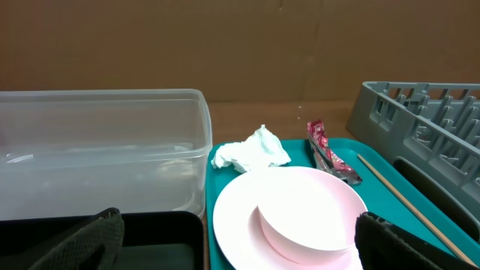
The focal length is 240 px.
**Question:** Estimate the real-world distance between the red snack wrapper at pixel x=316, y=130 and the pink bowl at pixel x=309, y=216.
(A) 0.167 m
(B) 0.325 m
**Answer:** A

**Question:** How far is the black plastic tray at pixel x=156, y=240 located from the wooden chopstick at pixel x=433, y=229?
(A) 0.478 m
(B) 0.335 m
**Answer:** B

